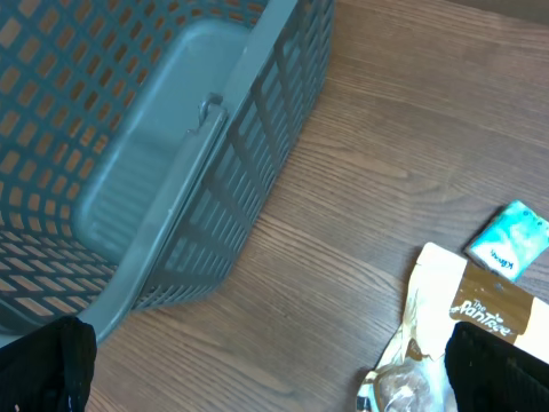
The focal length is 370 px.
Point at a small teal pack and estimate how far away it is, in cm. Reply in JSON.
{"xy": [518, 235], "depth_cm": 37.7}
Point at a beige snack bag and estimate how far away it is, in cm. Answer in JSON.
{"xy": [456, 293], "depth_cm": 35.8}
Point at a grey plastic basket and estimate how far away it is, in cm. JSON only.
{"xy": [103, 115], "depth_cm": 47.2}
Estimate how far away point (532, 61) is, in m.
0.457
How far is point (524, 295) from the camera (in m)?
0.362
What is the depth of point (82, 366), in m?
0.095
